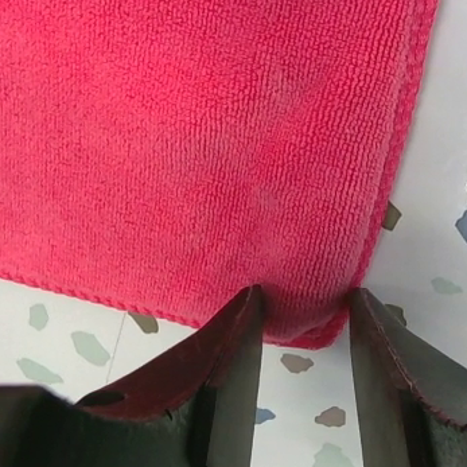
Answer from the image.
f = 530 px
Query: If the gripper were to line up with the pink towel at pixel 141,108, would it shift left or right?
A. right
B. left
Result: B
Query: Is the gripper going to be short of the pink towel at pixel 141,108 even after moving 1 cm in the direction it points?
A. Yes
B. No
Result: A
